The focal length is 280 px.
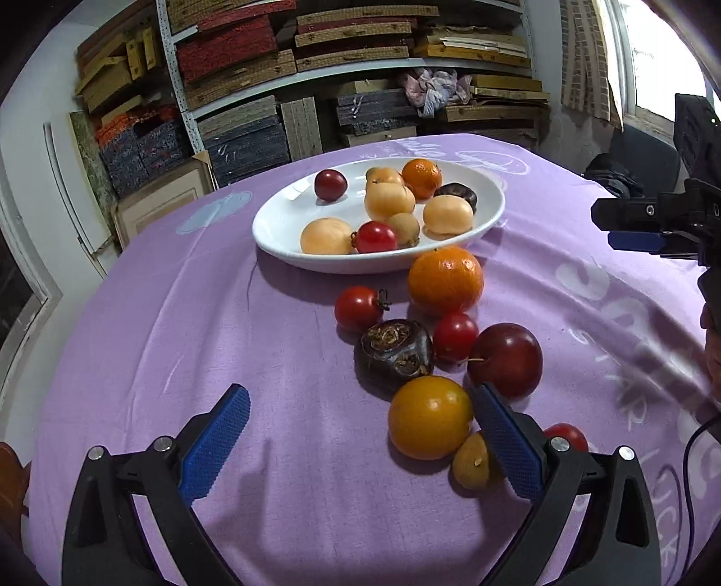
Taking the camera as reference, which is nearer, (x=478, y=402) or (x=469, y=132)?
(x=478, y=402)

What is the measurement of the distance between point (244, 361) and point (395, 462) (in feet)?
0.402

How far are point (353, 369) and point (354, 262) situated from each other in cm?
6.8

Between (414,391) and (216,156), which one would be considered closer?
(414,391)

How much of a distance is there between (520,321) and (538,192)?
26.5 cm

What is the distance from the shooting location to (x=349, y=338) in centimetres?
18.2

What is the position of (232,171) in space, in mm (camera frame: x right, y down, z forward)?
(-642, -675, 1156)

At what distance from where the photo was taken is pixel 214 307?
23.1cm

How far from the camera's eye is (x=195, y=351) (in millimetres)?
195

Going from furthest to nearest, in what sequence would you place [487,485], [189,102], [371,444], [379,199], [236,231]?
[189,102]
[236,231]
[379,199]
[371,444]
[487,485]

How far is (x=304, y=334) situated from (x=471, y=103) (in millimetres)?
1446

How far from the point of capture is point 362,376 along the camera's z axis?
160 millimetres

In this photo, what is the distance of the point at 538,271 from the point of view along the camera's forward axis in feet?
0.646

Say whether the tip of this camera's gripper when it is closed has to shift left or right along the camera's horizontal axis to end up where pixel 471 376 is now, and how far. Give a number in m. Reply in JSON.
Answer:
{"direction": "right", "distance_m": 0.054}

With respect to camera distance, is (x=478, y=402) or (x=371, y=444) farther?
(x=371, y=444)

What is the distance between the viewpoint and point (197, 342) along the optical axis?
203mm

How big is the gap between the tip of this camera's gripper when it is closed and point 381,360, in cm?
1.5

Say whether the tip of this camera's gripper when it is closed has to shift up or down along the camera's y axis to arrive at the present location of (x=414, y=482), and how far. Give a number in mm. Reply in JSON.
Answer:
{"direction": "down", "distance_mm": 49}

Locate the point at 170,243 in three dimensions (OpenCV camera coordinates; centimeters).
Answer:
(-33.8, -11.2, 39.6)

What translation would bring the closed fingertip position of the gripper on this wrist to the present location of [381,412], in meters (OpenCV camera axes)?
(0.011, 0.023, 0.011)

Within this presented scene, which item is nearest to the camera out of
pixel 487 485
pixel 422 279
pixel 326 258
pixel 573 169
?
pixel 487 485

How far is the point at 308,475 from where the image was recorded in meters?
0.121

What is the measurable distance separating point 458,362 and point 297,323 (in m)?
0.115

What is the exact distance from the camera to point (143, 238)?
0.486m

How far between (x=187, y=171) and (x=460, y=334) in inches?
54.93

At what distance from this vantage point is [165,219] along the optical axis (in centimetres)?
54.2

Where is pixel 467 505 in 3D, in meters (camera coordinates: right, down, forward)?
(0.049, 0.092, 0.097)
